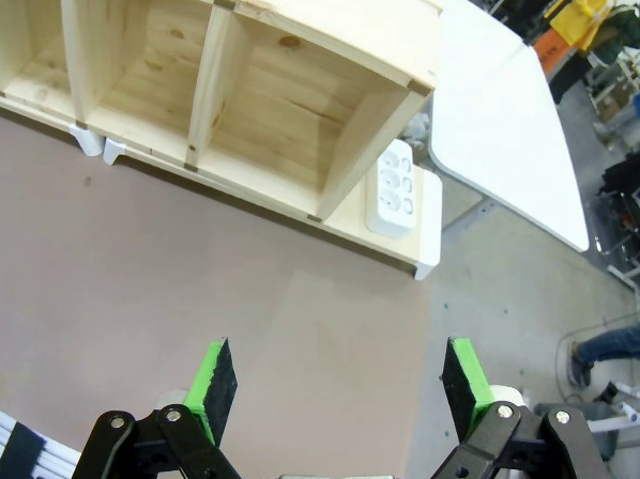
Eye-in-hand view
<question>Looking at this photo, what's the depth of the surface at (245,356), in millimeters?</question>
<answer>496</answer>
<question>Estimate the camera's range to the surface at (313,414). Give it in millimeters.</question>
<answer>494</answer>
<question>Need the farther of the surface at (546,219) and the surface at (139,375) from the camera.</question>
<answer>surface at (546,219)</answer>
<question>Using depth, how far is the surface at (506,221) from the surface at (313,414), in millimeters?</question>
<answer>2180</answer>
<question>The surface at (37,149) is how far from the camera, in millimeters?</question>
<answer>491</answer>
<question>Tell me by how much the surface at (506,221) is farther from the camera than the surface at (375,366). Give it in millimeters.</question>
<answer>1718</answer>
<question>Next, the distance between the surface at (139,375) and the surface at (546,219). Give it in millimeters.</question>
<answer>999</answer>
<question>How far does the surface at (37,149) sit from the surface at (245,356), in millimeters?</question>
<answer>465</answer>
